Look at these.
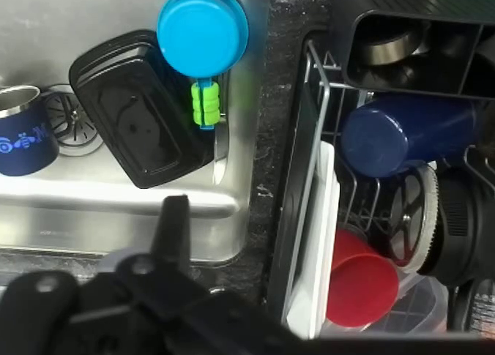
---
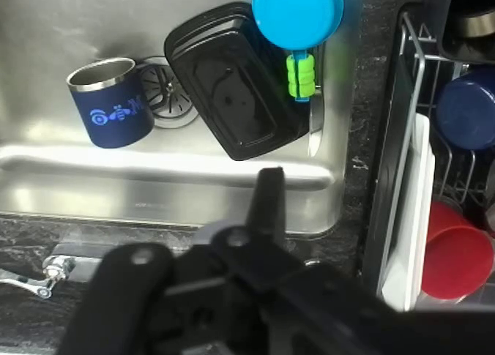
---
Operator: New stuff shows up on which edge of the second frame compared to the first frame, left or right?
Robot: Left
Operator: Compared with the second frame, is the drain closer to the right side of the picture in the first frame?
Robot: No
